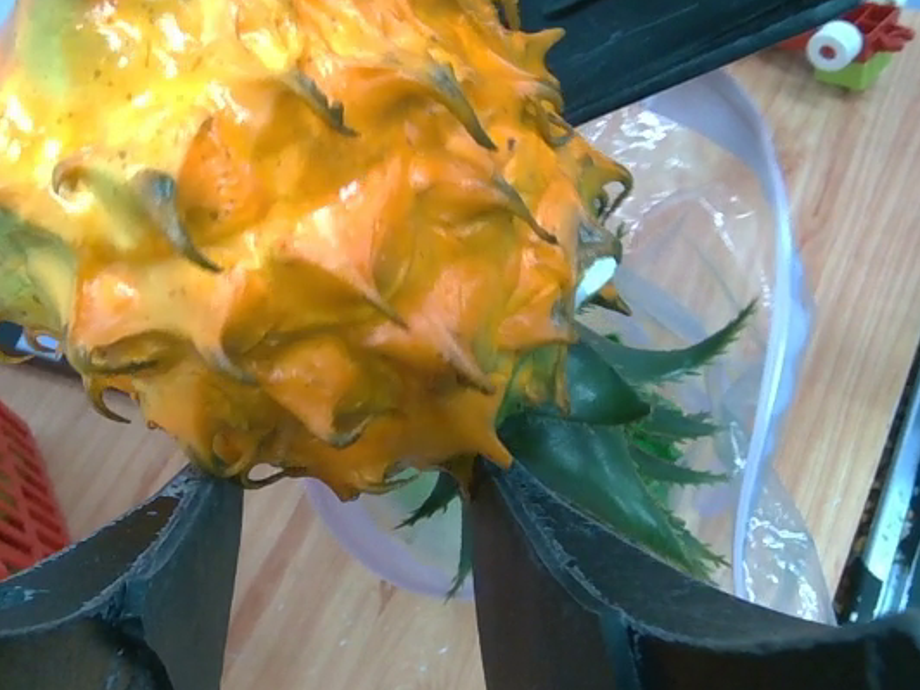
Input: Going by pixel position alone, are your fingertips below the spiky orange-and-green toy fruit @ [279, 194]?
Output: Yes.
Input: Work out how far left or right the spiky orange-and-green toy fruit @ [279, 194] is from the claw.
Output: Measured sideways from the fingers, the position of the spiky orange-and-green toy fruit @ [279, 194] is 0.008 metres left.
